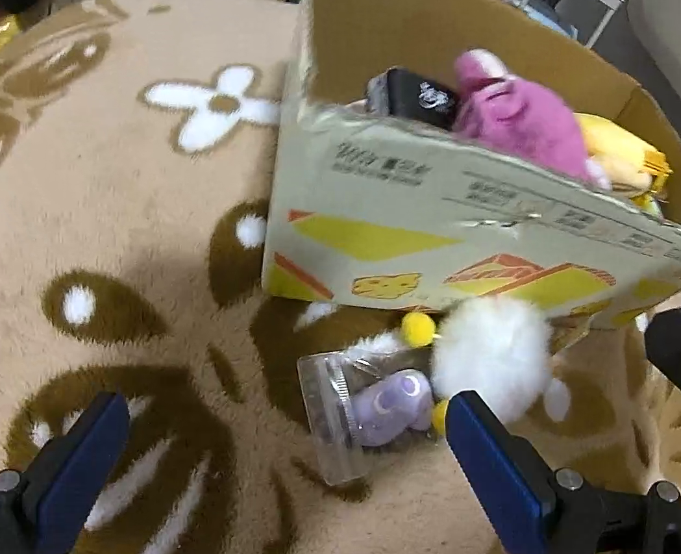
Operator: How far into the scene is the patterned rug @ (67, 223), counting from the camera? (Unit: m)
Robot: Estimated at 0.174 meters.
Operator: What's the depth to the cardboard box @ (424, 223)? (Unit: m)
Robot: Roughly 0.126 meters.
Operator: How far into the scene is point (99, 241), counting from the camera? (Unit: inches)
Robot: Somewhere near 6.8 inches.
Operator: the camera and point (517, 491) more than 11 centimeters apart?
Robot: Nope.
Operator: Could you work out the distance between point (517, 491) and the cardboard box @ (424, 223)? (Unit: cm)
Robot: roughly 8.4 centimeters
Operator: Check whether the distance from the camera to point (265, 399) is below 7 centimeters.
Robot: Nope.
